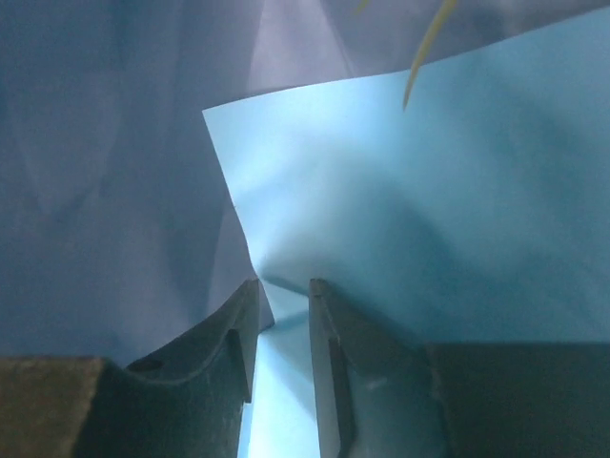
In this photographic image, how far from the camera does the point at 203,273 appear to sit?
0.163 meters

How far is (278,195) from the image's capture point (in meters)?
0.134

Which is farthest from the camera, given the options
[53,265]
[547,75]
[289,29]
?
[53,265]

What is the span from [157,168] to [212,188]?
2.2 cm

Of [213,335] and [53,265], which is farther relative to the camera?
[53,265]

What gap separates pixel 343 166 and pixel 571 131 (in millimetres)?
55

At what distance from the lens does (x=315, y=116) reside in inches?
4.67

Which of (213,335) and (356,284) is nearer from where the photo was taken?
(213,335)

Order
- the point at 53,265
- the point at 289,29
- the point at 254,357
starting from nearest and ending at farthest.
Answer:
the point at 289,29, the point at 254,357, the point at 53,265

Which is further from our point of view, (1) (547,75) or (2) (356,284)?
(2) (356,284)

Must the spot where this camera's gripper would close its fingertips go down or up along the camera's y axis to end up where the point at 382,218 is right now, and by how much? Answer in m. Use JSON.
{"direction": "up", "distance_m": 0.022}

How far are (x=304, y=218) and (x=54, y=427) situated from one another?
10.6 cm

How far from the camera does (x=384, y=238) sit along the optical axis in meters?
0.122

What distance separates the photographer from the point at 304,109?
119 mm

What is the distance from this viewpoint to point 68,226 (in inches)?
6.65

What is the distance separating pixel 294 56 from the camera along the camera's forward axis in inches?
4.50

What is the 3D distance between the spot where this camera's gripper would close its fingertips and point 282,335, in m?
0.021

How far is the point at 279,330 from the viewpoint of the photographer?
15.3cm

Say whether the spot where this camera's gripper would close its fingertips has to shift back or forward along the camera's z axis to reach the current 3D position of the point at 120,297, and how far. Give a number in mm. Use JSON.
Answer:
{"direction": "forward", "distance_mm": 27}

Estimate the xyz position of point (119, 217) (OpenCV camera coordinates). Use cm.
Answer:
(-7.4, -0.5, 16.2)

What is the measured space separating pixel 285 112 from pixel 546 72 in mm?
66

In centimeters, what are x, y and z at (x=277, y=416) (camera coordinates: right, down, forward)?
(-1.0, 7.2, 15.6)

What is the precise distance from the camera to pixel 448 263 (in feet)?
0.377

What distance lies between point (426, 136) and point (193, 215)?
8.9 centimetres

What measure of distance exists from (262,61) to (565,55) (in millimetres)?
75

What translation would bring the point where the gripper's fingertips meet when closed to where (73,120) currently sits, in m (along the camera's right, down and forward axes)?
(-0.073, -0.060, 0.003)

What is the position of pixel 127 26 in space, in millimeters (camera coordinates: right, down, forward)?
(-59, -67, 134)
